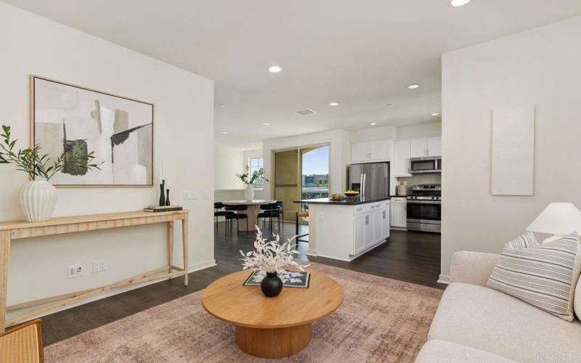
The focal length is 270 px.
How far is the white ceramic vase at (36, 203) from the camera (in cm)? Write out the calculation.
Edges: (37, 179), (37, 221)
Real size ≈ 34.2 cm
Size in the image = 221 - 179 = 42 px
Distance from the camera = focal length * real size / size in the image = 270 * 34.2 / 42 = 219.9 cm
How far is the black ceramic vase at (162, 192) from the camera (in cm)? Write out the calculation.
Edges: (162, 179), (162, 206)
Real size ≈ 30.8 cm
Size in the image = 206 - 179 = 27 px
Distance from the camera = focal length * real size / size in the image = 270 * 30.8 / 27 = 308.0 cm
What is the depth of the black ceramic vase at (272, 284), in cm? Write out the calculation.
Edges: (271, 272), (271, 297)
Real size ≈ 18.0 cm
Size in the image = 297 - 272 = 25 px
Distance from the camera = focal length * real size / size in the image = 270 * 18.0 / 25 = 194.4 cm
